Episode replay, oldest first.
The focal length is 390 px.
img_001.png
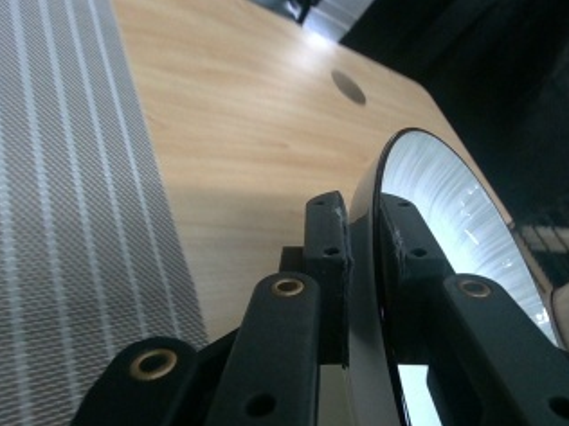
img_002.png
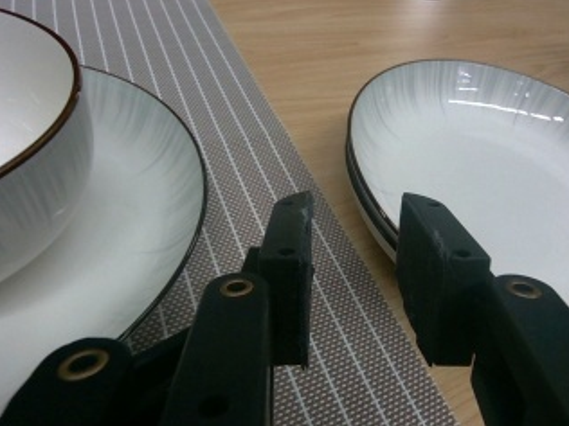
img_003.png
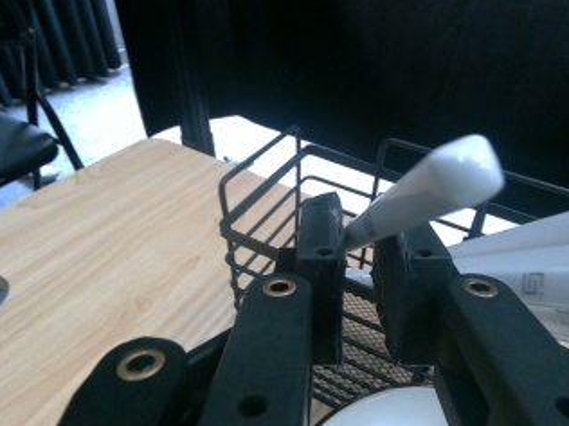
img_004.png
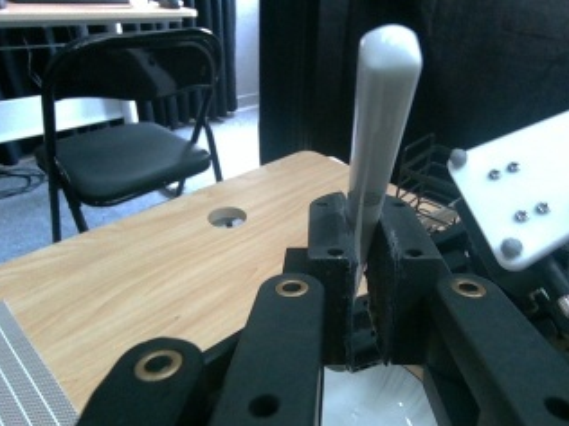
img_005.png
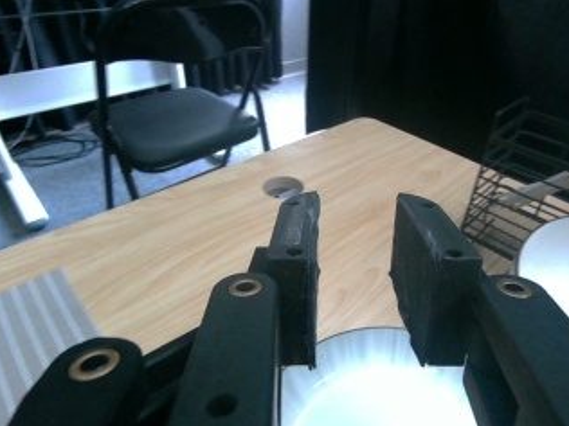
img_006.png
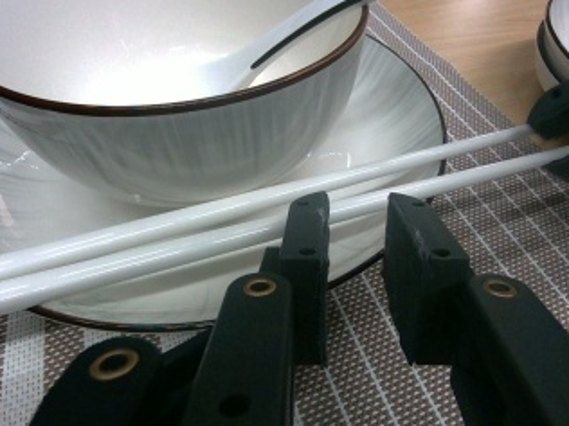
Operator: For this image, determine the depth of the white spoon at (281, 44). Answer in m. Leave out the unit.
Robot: 0.12
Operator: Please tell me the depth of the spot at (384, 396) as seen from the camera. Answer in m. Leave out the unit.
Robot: 0.11
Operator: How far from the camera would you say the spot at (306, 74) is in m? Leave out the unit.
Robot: 0.09
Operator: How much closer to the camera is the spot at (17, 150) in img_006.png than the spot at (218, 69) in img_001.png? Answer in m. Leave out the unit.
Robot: 0.13
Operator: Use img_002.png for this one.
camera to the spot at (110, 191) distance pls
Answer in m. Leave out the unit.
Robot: 0.18
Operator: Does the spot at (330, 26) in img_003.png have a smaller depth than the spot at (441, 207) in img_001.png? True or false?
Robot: false
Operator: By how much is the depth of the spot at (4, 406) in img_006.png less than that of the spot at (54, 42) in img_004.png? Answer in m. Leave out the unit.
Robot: 1.65
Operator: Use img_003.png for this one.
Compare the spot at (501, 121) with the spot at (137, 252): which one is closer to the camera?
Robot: spot at (137, 252)
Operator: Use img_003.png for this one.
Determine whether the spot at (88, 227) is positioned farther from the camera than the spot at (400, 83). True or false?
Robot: false
